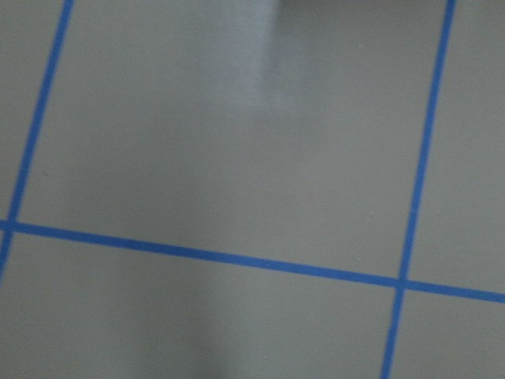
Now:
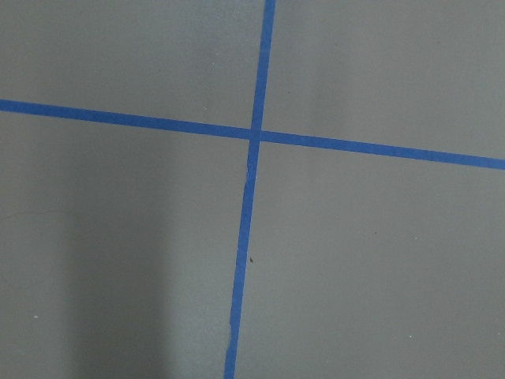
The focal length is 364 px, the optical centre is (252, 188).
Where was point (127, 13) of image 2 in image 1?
[309, 180]
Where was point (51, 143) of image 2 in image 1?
[237, 294]
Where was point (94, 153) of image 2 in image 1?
[274, 304]
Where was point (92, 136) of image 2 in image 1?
[273, 289]
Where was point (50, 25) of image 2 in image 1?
[244, 189]
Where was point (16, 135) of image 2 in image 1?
[208, 286]
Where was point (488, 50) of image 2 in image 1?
out of view
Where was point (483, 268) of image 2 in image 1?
out of view
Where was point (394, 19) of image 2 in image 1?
out of view
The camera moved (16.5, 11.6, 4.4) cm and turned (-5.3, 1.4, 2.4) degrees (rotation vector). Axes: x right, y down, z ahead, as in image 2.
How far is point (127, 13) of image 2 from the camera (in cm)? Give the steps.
In image 1: (309, 180)
Lens distortion: small
With the camera's turn undone = (309, 180) rotated by (5.3, -1.4, -2.4) degrees = (299, 144)
Disparity in x = 299 - 127 = 172 px
Pixels from centre = 299 - 252 = 47 px
Depth = (focal length * move right - pixels from centre * move ahead) / disparity = (364 * 16.5 - 47 * 4.4) / 172 = (6006 - 206.8) / 172 = 5799.2 / 172 = 33.7 cm
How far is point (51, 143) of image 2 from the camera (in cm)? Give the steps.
In image 1: (237, 294)
Lens distortion: small
With the camera's turn undone = (237, 294) rotated by (5.3, -1.4, -2.4) degrees = (232, 259)
Disparity in x = 232 - 51 = 181 px
Pixels from centre = 232 - 252 = -20 px
Depth = (focal length * move right - pixels from centre * move ahead) / disparity = (364 * 16.5 - (-20) * 4.4) / 181 = (6006 - (-88)) / 181 = 6094 / 181 = 33.7 cm
